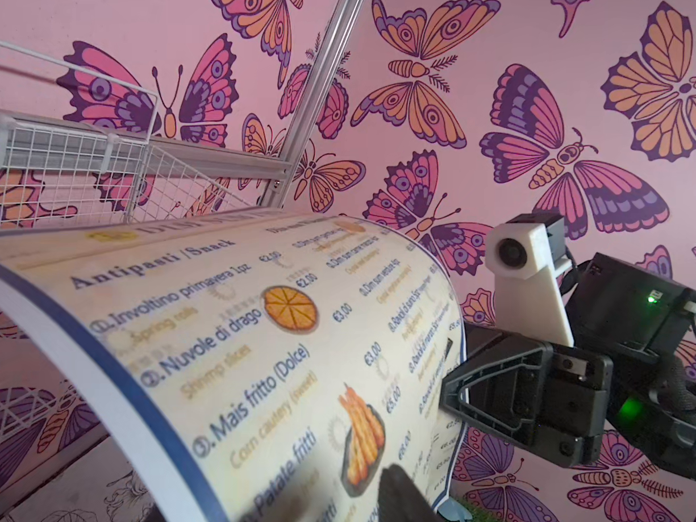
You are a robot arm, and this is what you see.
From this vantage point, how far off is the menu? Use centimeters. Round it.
Roughly 11 cm from the viewpoint.
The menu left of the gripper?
Yes.
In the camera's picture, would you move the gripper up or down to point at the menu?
Shift up, then it points at the menu.
